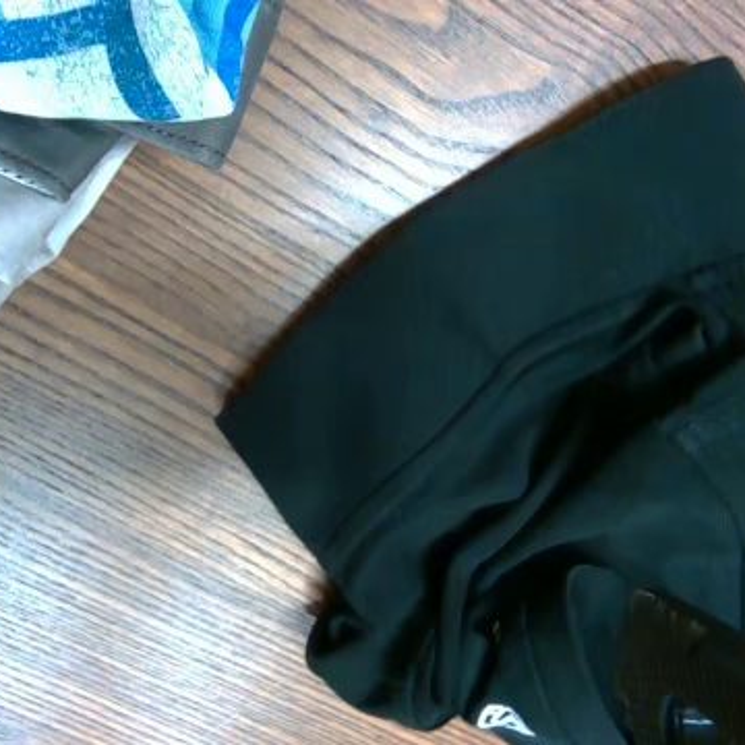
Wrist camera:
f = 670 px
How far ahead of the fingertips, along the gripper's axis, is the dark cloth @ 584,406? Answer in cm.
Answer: Looks like 11.7 cm.
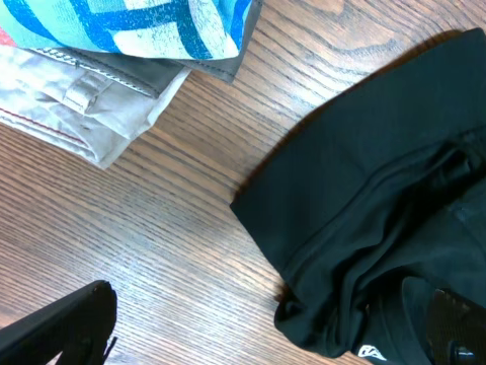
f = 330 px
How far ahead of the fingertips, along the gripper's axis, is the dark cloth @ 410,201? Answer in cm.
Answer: Looks like 11.6 cm.
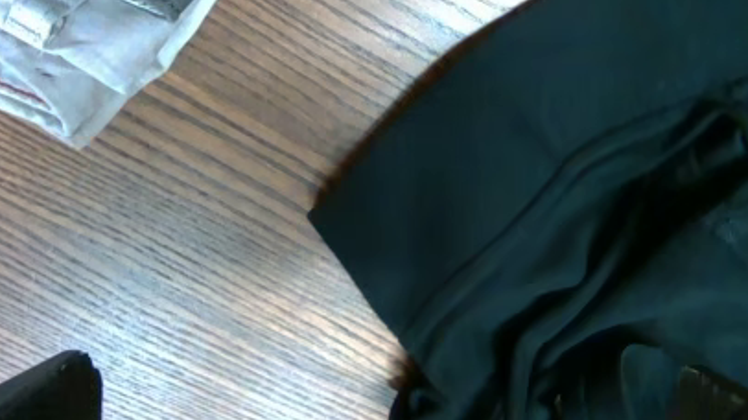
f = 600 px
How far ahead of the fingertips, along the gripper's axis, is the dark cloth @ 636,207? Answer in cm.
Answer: Looks like 11.6 cm.
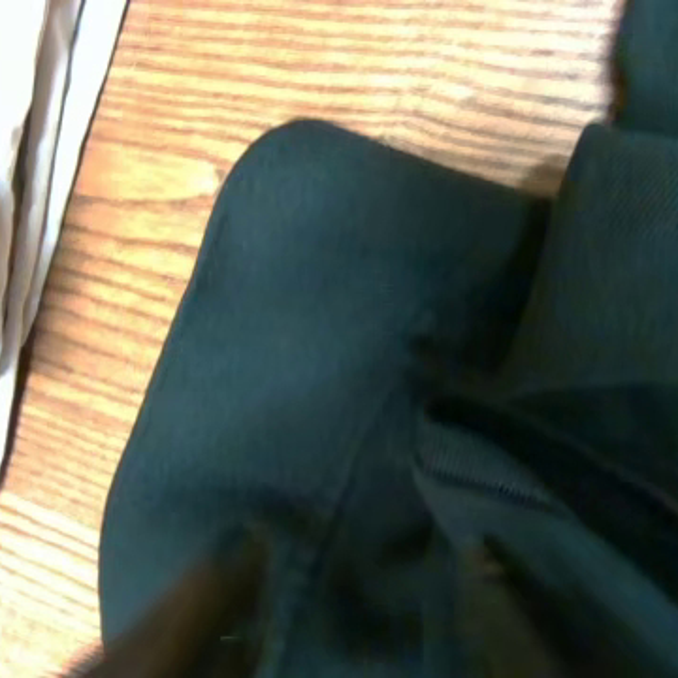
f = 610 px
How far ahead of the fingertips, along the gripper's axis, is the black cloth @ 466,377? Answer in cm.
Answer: Looks like 6.1 cm.
